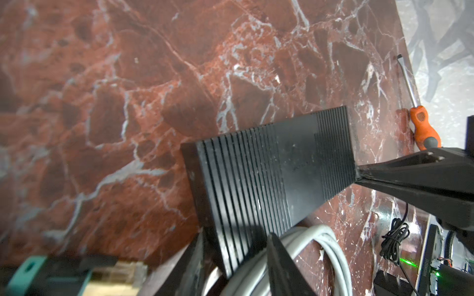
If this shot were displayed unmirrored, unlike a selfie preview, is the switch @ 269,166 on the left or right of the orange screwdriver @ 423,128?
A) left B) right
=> A
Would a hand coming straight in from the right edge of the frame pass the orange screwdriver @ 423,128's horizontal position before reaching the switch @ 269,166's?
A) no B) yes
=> B
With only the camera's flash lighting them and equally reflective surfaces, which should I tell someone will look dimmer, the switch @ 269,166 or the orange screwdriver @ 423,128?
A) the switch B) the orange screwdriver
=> B
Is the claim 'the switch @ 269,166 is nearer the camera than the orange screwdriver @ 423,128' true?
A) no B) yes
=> B
